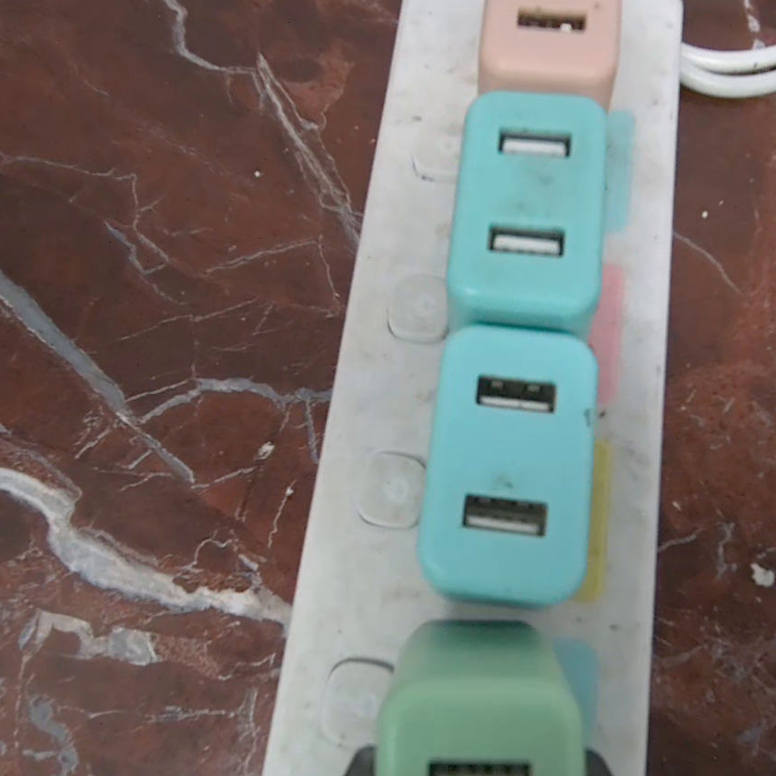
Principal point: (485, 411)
From the gripper camera's point of view, where exactly is the teal plug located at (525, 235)? Please answer with x, y, z in centimetres using the axes x right, y down, z forward. (1.0, -3.0, 10.4)
Express the location of the white power strip relative to the camera as a 3D vector in centimetres, with the axes being x right, y down, z forward. (-2.3, 3.5, 13.3)
